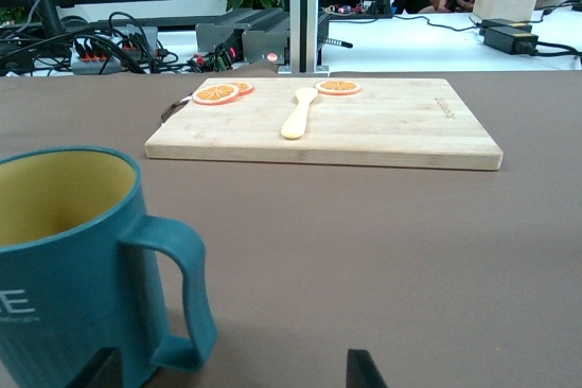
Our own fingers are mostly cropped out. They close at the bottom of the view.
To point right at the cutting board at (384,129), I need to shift 13.4 centimetres to the right and 13.0 centimetres up.
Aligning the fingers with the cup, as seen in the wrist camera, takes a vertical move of 5.0 centimetres up.
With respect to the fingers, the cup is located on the left.
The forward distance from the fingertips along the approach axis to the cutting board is 25.6 centimetres.
